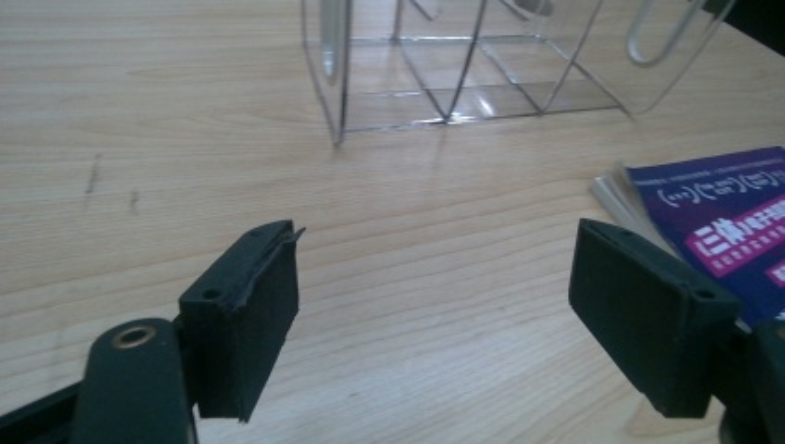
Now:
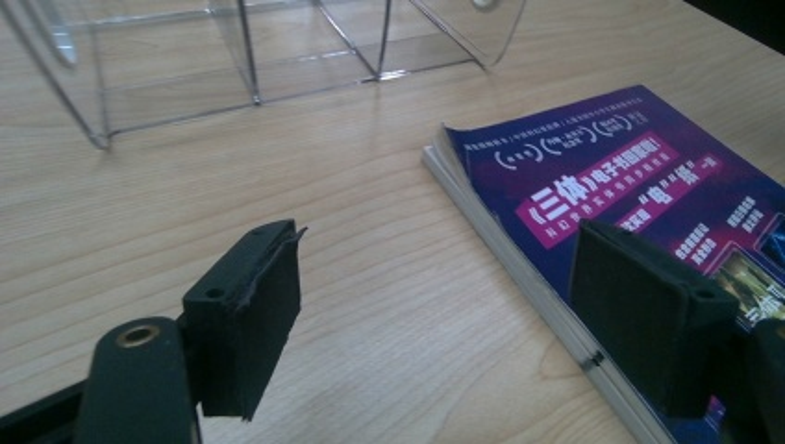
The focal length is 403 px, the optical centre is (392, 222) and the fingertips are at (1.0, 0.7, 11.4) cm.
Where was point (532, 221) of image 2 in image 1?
[699, 252]
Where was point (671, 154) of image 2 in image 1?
out of view
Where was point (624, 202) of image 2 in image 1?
[778, 249]
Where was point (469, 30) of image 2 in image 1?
[618, 80]
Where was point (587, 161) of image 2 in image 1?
[740, 208]
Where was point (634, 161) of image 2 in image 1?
[783, 214]
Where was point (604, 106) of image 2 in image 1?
[749, 161]
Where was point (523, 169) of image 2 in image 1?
[683, 207]
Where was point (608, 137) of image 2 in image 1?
[756, 190]
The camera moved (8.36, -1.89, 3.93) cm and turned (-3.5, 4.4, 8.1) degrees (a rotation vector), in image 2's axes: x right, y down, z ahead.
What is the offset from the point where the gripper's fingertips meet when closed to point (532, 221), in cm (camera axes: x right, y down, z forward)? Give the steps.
In image 1: (699, 252)
Lens distortion: small
Without the rotation = (699, 252) rotated by (3.5, -4.4, -8.1) degrees = (652, 187)
Parallax in x = 652 - 532 = 120 px
Pixels from centre = 652 - 392 = 260 px
Depth = (focal length * move right - pixels from centre * move ahead) / parallax = (403 * 8.36 - 260 * 3.93) / 120 = (3369.08 - 1021.8) / 120 = 2347.28 / 120 = 19.6 cm
Right of the camera = (x - centre x) * depth / focal length = (532 - 392) * 19.6 / 403 = 6.8 cm
Down from the camera = (y - centre y) * depth / focal length = (221 - 222) * 19.6 / 403 = 0.0 cm
From the fingertips = (right, down, depth) - fingertips = (6.8, 0.0, 19.6) - (1.0, 0.7, 11.4) = (5.8, -0.7, 8.2) cm
Would the fingertips close on that exact spot? no
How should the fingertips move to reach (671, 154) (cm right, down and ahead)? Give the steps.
In image 1: out of view, so can't triangulate
Estimated depth: about 23.6 cm
Right of the camera: about 16.5 cm
Down from the camera: about -4.0 cm
From the fingertips = (right, down, depth) - fingertips = (16.5, -4.0, 23.6) - (1.0, 0.7, 11.4) = (15.5, -4.7, 12.2) cm
Would the fingertips close on that exact spot? no
